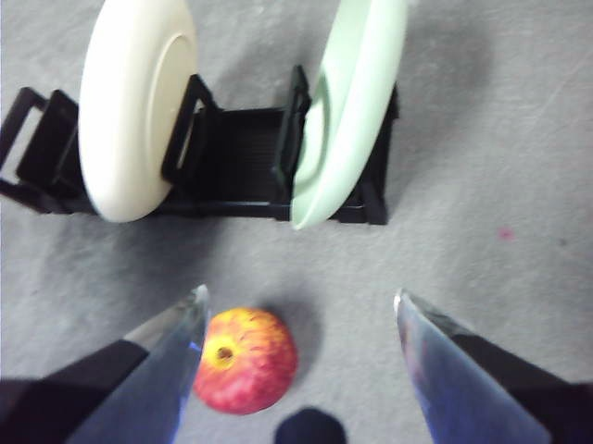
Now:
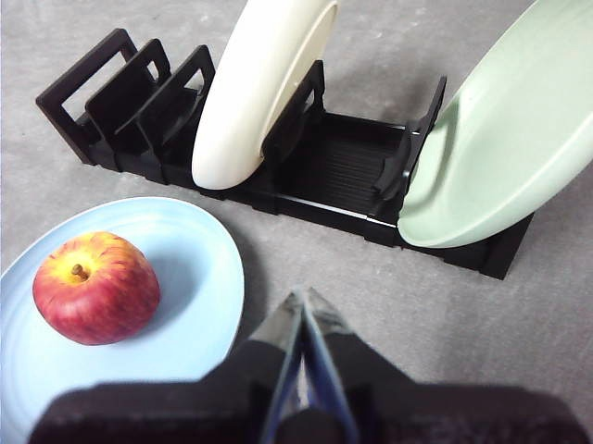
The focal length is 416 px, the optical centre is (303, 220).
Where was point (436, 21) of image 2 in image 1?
out of view
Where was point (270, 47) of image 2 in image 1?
[113, 115]
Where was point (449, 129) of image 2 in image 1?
[324, 101]
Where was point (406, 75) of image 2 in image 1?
[290, 48]
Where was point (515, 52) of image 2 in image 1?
[352, 21]
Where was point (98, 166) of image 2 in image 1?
[52, 212]
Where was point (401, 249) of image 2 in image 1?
hidden
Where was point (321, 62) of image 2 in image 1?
[196, 76]
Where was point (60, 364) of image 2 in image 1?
hidden
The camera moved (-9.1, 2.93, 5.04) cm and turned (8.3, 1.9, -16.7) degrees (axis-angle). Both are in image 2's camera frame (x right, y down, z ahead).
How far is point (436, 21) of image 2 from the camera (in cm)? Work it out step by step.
Match in image 1: out of view, so can't triangulate
Estimated depth ~ 48.1 cm
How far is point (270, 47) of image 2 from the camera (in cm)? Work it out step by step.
Match in image 1: (113, 115)
Lens distortion: small
Corrected for the turn = (113, 115) rotated by (-8.3, -1.9, 16.7) degrees = (132, 125)
Shift in x = 132 - 270 = -138 px
Pixels from centre = 132 - 303 = -171 px
Depth = (focal length * move right - pixels from centre * move ahead) / shift = (416 * (-9.1) - (-171) * 5.04) / (-138) = (-3785.6 - (-861.84)) / (-138) = -2923.76 / (-138) = 21.2 cm
